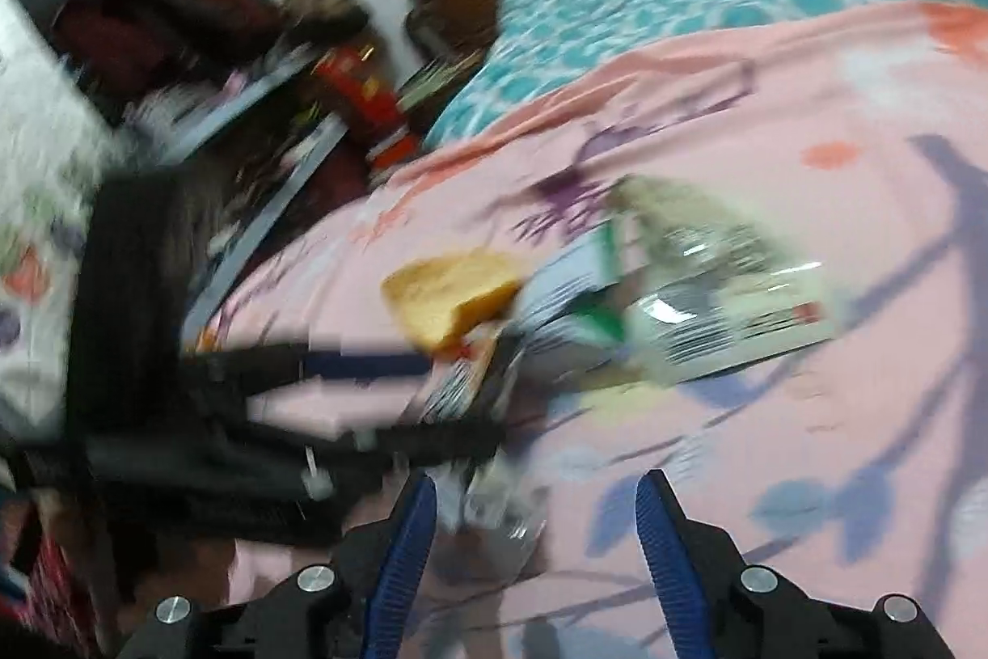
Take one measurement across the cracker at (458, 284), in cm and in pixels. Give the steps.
Actual size ~ 7.2 cm
Edge pixels: (401, 332), (500, 250)
Size in the image = sqrt((500 - 401)**2 + (332 - 250)**2) = 129 px
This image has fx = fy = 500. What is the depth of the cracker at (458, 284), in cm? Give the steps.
Depth = focal length * actual size / size in the image = 500 * 7.2 / 129 = 27.9 cm
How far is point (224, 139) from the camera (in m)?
1.366
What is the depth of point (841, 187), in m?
0.189
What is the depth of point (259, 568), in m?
0.226
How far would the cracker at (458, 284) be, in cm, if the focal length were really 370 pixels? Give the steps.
Depth = focal length * actual size / size in the image = 370 * 7.2 / 129 = 20.7 cm
